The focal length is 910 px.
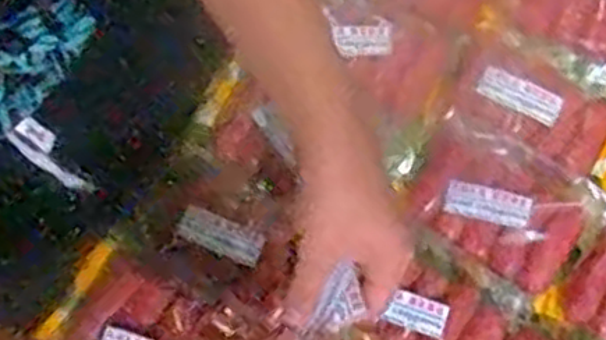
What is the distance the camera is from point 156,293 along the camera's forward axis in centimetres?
73.9

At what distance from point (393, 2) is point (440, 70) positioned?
0.07 m

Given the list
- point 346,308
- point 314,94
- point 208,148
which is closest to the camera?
point 314,94

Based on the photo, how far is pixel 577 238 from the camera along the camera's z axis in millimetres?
707

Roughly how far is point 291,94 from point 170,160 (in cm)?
26.8

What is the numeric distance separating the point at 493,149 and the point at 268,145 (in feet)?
0.62

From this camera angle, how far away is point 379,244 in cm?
58.8

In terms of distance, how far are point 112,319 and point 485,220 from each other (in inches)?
11.83

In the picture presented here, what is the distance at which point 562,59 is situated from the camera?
74.7cm

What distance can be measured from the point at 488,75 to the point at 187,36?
255 mm

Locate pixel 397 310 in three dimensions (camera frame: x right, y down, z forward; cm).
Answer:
(7.3, 10.8, 69.9)

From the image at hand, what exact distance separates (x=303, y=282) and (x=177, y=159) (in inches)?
9.36

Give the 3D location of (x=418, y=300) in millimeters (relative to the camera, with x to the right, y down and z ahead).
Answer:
(89, 101, 697)

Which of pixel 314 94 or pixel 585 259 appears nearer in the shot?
pixel 314 94

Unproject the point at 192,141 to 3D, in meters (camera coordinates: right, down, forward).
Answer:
(-0.091, -0.024, 0.780)

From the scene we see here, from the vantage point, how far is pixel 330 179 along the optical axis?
545 millimetres

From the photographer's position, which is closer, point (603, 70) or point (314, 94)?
point (314, 94)

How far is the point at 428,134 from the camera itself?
74.5 cm

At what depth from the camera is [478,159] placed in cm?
72.5

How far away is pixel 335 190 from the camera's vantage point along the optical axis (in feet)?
1.80

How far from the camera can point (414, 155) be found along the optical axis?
747 millimetres

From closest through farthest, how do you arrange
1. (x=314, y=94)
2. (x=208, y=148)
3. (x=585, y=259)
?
(x=314, y=94)
(x=585, y=259)
(x=208, y=148)

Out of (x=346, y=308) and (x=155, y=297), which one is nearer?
(x=346, y=308)
